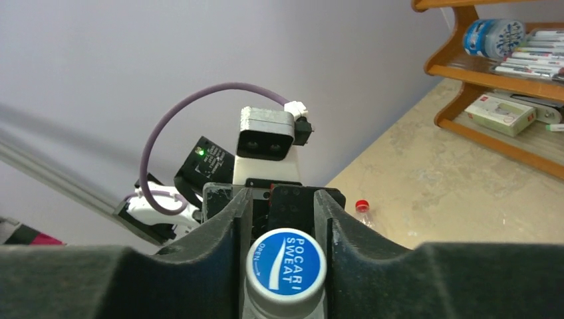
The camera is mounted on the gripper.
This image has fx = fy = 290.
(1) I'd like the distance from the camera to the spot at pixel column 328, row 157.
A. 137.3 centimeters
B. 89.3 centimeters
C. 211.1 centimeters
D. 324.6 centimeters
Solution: B. 89.3 centimeters
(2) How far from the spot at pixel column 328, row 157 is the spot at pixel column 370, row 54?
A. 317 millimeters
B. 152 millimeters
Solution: A. 317 millimeters
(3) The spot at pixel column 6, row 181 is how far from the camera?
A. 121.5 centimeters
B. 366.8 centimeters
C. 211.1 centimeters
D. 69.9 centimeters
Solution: D. 69.9 centimeters
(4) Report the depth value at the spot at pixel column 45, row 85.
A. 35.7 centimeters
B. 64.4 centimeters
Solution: B. 64.4 centimeters
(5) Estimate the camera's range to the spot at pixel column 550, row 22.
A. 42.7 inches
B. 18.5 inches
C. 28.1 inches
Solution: B. 18.5 inches
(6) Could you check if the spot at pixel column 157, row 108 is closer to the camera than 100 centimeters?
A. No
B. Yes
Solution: B. Yes
